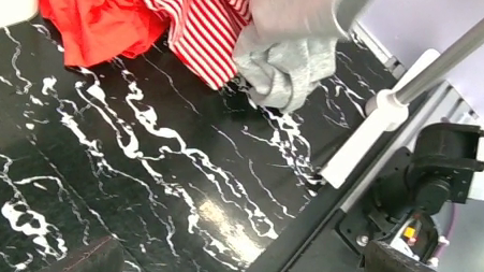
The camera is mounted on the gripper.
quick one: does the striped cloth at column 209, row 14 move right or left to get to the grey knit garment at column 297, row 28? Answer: right
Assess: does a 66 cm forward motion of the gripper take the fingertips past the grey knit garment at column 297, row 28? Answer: yes
